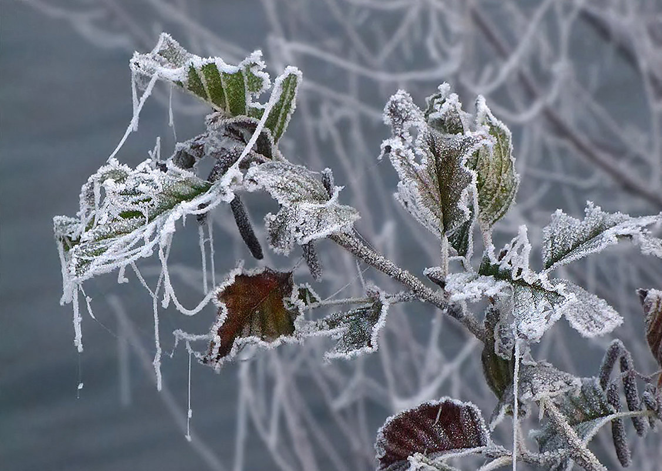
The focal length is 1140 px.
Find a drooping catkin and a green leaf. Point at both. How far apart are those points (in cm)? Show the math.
Drooping catkin: at (631, 391), depth ≈ 40.8 cm
Green leaf: at (223, 82), depth ≈ 35.5 cm
Gap in the image plane ≈ 17.5 cm
Depth gap = 40.8 − 35.5 = 5.3 cm
Distance = √(gap in the image plane² + depth gap²) = √(17.5² + 5.3²) = 18.3 cm
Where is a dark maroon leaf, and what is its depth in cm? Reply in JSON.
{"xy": [252, 311], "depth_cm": 37.9}
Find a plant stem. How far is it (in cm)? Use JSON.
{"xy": [408, 281], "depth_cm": 36.3}
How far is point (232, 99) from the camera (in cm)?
35.7
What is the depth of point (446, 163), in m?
0.36
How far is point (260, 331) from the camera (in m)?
0.38
